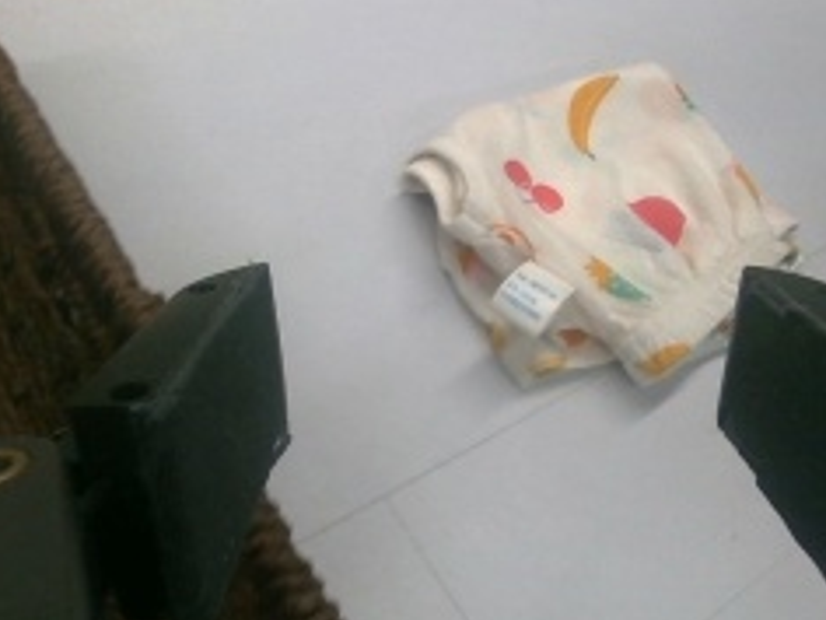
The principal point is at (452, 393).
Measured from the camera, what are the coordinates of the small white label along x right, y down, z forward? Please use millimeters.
(27, -33, 261)

